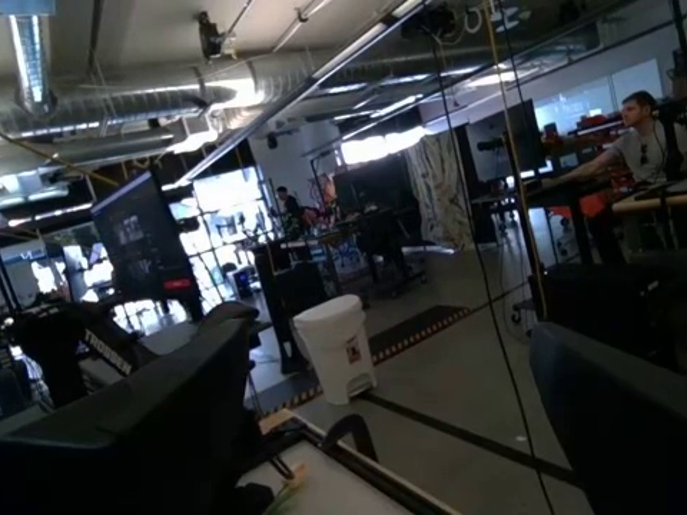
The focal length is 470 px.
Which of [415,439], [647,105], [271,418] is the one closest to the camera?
[271,418]

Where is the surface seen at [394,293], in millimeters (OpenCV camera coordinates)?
(558, 399, 5115)

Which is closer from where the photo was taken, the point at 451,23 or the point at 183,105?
the point at 183,105

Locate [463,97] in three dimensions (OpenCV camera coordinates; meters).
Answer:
(1.332, -1.775, 5.176)

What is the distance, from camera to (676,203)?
2.075 m

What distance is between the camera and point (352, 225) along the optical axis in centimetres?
510.0

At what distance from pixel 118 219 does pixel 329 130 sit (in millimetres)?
4015

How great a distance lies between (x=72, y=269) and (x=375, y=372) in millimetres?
3042

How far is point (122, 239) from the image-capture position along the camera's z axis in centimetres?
149.4

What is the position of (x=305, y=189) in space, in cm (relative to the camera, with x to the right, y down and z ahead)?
(-41.5, -74.9, 517.3)

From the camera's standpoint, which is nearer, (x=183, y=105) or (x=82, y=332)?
(x=82, y=332)

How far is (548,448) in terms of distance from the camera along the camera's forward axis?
6.643 ft

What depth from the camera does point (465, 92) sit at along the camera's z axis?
5.178 meters

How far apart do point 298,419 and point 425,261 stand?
495.1cm

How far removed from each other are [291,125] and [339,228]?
1.254 metres

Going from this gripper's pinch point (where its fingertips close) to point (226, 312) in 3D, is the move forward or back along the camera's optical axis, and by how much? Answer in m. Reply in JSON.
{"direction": "forward", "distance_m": 1.307}

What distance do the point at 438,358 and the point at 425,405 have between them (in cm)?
62.3

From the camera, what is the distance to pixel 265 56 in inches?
188.15

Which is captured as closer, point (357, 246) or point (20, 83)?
point (20, 83)

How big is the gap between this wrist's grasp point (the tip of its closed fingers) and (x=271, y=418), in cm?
101.5

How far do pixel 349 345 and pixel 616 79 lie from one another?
12.667ft

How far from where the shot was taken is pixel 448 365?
310.5 cm

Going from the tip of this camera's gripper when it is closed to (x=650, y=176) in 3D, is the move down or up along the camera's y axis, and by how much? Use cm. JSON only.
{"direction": "up", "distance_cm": 48.7}

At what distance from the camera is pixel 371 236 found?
17.077ft

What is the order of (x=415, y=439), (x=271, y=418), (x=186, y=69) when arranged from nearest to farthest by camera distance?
1. (x=271, y=418)
2. (x=415, y=439)
3. (x=186, y=69)

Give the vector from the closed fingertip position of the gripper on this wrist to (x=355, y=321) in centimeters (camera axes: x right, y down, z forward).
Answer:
(6.7, 38.9, 289.0)

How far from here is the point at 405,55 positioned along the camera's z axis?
5.143 m
